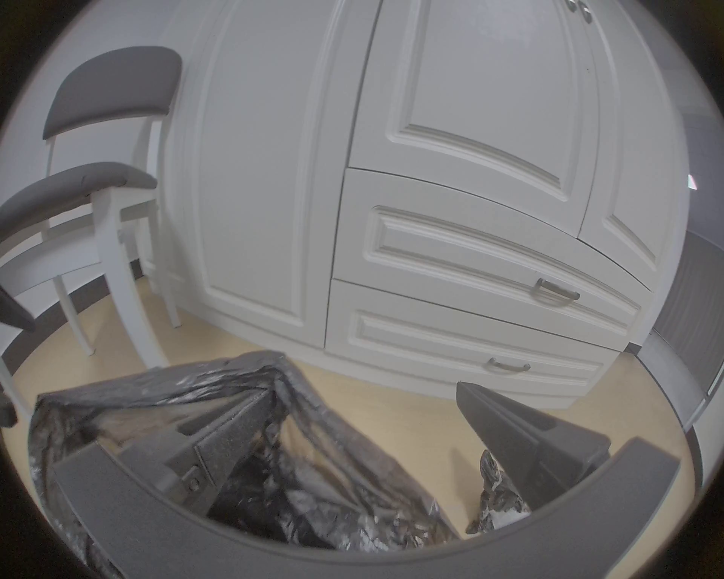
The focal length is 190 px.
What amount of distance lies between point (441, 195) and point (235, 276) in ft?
1.43

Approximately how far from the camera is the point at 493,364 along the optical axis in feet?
1.15

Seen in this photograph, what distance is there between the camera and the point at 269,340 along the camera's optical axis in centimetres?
46.5

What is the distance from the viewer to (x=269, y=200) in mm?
301

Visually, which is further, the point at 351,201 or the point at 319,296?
the point at 319,296

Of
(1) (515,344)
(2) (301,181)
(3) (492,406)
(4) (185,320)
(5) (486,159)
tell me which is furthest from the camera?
(4) (185,320)

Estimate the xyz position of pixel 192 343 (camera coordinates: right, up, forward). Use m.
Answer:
(-0.479, -0.151, 0.432)

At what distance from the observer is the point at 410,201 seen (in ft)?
0.86

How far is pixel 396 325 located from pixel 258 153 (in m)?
0.40

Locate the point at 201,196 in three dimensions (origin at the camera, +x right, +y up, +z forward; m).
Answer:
(-0.346, 0.204, 0.322)

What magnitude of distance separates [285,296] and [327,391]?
239 millimetres

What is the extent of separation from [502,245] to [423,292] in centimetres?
14.7

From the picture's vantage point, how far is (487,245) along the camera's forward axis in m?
0.26

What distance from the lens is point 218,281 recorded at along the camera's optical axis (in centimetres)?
41.1

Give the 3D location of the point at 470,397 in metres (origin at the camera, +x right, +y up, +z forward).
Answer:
(0.051, -0.050, 0.077)

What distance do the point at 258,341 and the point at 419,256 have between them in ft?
1.48

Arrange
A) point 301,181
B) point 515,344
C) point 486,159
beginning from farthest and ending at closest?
point 515,344 → point 301,181 → point 486,159

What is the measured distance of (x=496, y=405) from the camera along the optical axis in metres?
0.06

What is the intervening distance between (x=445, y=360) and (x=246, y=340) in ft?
1.68

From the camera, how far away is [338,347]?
16.20 inches

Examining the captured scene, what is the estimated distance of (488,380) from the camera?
0.37 meters

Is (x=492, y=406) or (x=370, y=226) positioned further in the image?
(x=370, y=226)

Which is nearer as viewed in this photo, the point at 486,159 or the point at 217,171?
the point at 486,159
